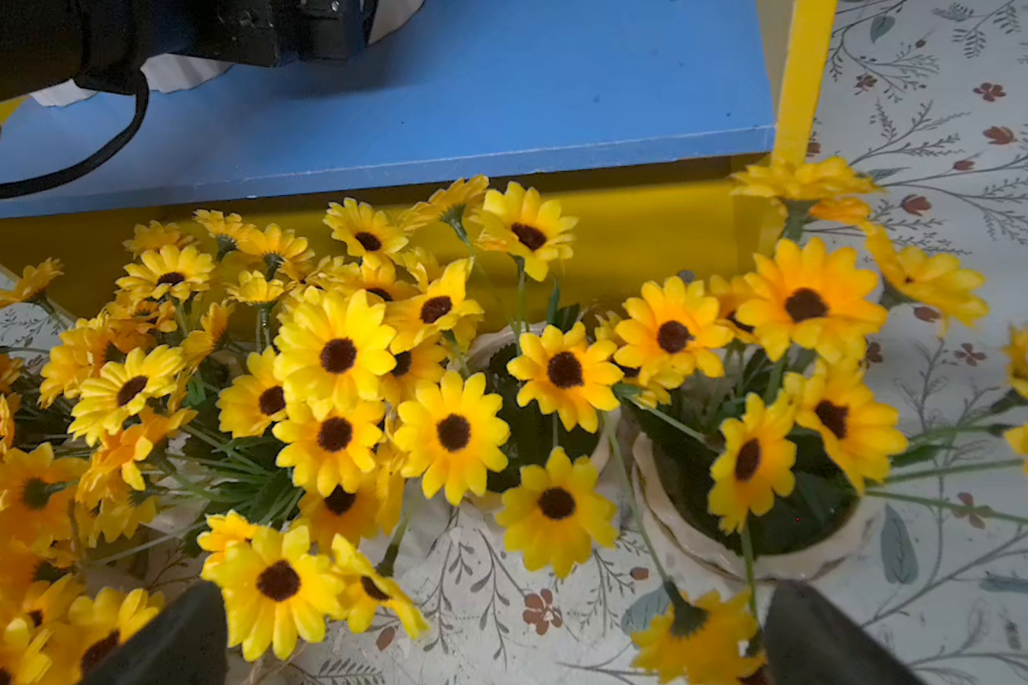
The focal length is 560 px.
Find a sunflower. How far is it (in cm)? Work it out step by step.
Position in the image: (278, 582)
Edge pixels: (249, 542), (299, 637)
Size in pixels = sqrt((299 - 249)**2 + (637 - 542)**2) = 107 px
Actual size ~ 3.2 cm
Depth = focal length * actual size / size in pixels = 560 * 3.2 / 107 = 16.7 cm
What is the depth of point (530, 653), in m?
0.259
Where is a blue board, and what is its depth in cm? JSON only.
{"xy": [576, 52], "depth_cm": 26.4}
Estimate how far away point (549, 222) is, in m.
0.195
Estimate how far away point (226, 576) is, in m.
0.157
